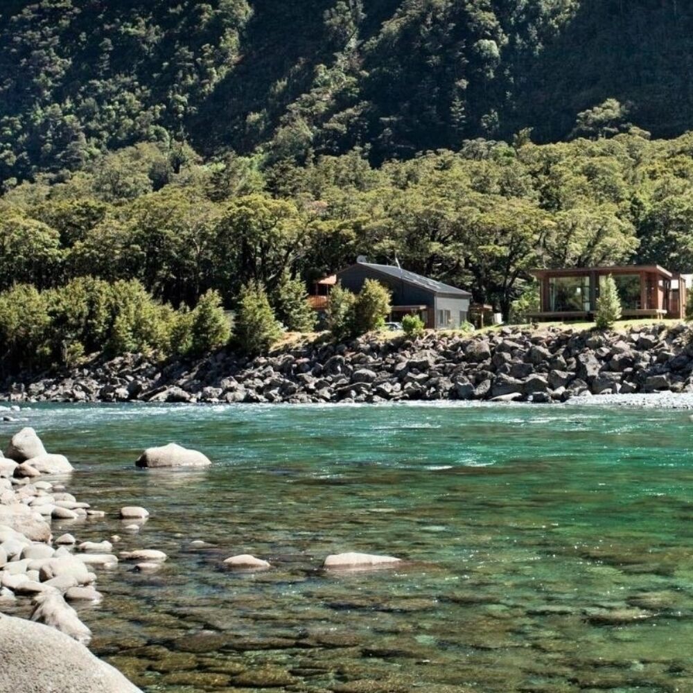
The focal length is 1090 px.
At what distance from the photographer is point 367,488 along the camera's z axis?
2358cm

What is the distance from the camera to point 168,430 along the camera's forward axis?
4403cm

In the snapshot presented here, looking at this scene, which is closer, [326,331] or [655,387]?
[655,387]

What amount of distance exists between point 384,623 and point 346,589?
163 cm

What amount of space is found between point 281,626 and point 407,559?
12.4ft

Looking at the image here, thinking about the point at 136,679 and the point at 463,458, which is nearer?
the point at 136,679

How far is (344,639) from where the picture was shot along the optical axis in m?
11.5

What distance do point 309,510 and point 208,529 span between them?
2.65 metres

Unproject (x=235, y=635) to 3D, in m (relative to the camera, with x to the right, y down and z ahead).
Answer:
(-1.19, 3.12, 11.73)

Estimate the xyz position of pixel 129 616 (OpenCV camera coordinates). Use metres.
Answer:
(-2.50, 3.10, 12.48)

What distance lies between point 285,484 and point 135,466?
614 centimetres

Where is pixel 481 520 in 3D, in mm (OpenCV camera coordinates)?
(2344, 3004, 18797)

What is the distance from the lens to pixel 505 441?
35031mm

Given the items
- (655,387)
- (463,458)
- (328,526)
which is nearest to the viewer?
(328,526)

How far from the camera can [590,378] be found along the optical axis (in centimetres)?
6125

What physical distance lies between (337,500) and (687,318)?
164 ft

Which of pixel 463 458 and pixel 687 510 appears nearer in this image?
pixel 687 510

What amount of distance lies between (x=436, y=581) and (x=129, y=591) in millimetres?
3911

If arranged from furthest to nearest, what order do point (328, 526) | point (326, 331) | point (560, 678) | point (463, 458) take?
point (326, 331)
point (463, 458)
point (328, 526)
point (560, 678)

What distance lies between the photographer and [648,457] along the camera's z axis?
94.0 ft

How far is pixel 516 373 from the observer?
6425 centimetres

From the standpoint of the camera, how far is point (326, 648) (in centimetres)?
1123

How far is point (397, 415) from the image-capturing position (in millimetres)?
50719
